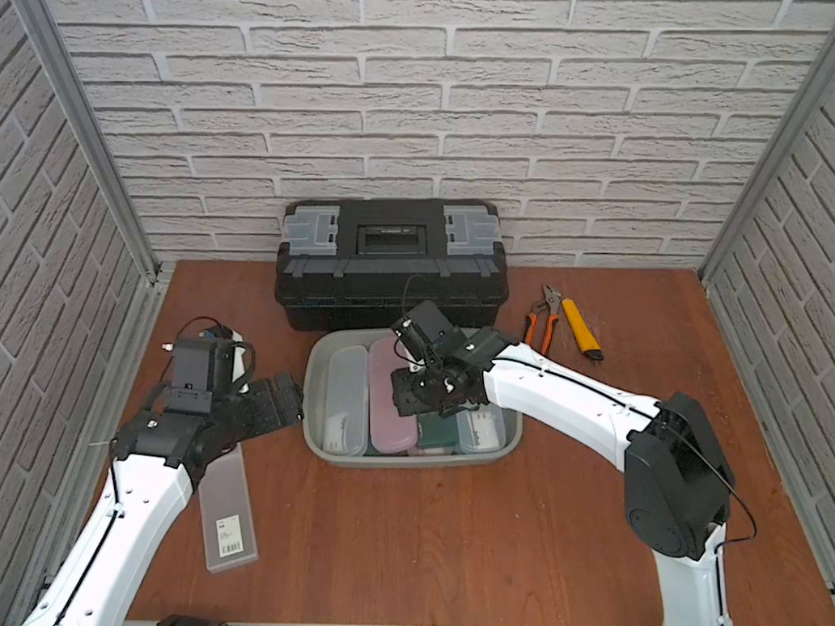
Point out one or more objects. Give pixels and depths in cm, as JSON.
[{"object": "black plastic toolbox", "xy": [403, 261], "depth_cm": 99.8}]
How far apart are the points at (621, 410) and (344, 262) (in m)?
0.580
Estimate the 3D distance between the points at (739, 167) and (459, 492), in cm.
78.0
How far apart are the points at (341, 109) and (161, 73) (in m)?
0.293
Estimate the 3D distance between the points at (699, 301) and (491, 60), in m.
0.645
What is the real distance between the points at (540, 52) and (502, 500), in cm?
70.7
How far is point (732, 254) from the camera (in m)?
1.189
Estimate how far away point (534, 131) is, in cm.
102.8
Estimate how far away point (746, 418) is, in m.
1.020
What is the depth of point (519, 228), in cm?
120.3
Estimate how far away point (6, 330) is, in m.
0.817
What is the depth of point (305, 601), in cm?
83.4
